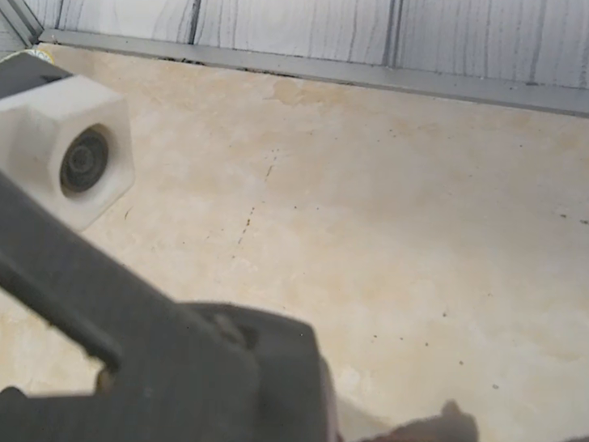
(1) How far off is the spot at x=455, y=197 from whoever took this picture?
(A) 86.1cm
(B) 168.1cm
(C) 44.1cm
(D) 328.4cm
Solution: (C)
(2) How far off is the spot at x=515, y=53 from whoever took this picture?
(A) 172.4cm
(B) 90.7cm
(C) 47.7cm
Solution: (C)
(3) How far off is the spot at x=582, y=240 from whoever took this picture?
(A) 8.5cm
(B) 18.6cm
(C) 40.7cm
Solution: (C)
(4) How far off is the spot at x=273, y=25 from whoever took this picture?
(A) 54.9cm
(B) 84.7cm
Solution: (A)
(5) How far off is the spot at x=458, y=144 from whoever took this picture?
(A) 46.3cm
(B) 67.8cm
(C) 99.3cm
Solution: (A)
